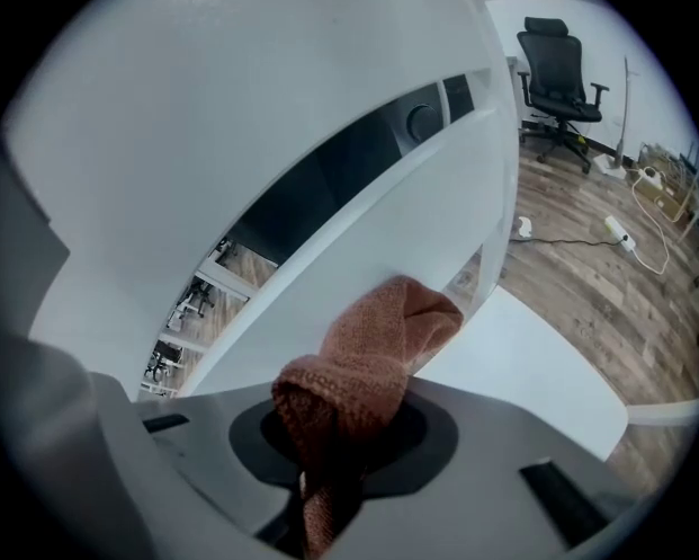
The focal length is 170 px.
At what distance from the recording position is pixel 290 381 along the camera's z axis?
0.065 metres

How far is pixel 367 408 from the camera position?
6.1 cm

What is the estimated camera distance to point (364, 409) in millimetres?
61

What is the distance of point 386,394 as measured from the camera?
6.5cm

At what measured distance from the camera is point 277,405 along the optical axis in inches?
2.34

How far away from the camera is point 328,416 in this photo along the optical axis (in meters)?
0.066

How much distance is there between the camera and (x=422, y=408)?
5.7 centimetres
